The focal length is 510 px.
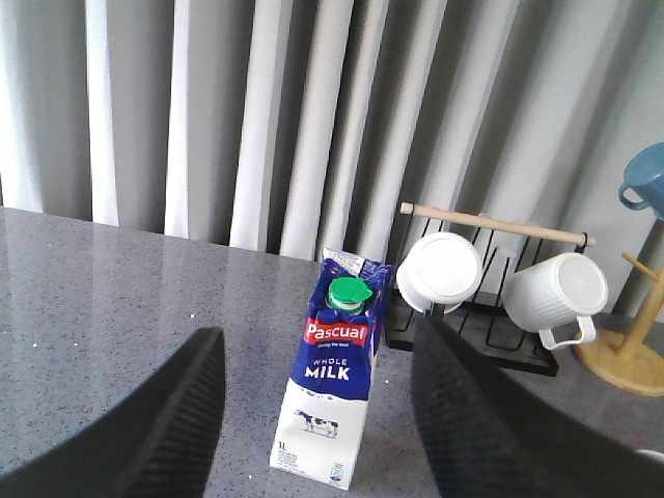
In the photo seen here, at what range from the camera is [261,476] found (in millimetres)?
463

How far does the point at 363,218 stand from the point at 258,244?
0.178 meters

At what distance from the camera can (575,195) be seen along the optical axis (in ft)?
2.565

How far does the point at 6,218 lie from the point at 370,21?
2.052ft

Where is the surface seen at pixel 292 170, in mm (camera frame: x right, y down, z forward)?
(-64, -88, 806)

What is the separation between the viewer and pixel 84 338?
0.587 m

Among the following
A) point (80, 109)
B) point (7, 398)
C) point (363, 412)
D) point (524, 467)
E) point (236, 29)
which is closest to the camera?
point (524, 467)

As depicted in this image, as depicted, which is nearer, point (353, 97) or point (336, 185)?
point (353, 97)

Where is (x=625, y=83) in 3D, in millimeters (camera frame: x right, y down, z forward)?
(401, -195, 704)

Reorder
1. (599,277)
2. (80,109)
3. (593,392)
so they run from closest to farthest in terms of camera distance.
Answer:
1. (599,277)
2. (593,392)
3. (80,109)

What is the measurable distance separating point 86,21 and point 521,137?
24.90 inches

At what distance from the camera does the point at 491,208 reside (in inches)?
31.15

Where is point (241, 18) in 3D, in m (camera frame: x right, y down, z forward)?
(-0.131, -0.297, 0.732)

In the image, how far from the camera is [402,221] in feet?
2.700

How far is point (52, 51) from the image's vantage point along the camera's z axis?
0.746 meters

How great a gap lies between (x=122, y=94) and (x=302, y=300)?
0.398 metres

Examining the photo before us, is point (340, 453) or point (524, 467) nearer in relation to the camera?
point (524, 467)

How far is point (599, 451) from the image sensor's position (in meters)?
0.067

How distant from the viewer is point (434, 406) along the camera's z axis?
103 millimetres

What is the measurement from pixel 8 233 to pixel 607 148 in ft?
2.897

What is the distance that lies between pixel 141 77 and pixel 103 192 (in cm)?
19.4

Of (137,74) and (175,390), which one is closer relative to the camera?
(175,390)

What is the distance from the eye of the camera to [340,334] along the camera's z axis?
1.333 ft
